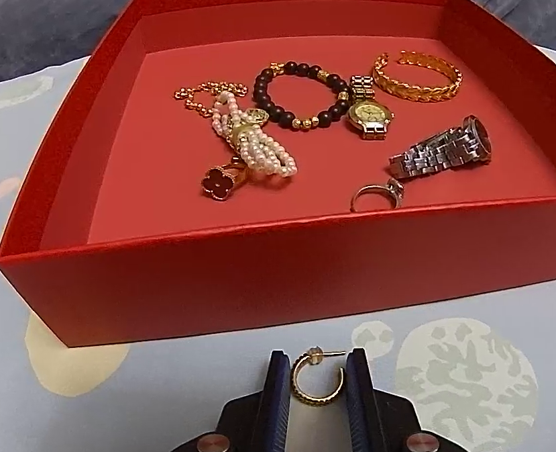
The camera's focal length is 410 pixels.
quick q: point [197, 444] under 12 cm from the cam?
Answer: yep
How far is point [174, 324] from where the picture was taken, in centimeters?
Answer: roughly 12.6 cm
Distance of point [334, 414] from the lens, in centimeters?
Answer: roughly 11.4 cm
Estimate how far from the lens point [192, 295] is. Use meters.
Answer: roughly 0.116 m
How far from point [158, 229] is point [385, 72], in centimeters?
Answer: roughly 17.8 cm
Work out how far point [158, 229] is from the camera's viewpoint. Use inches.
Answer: roughly 6.6 in
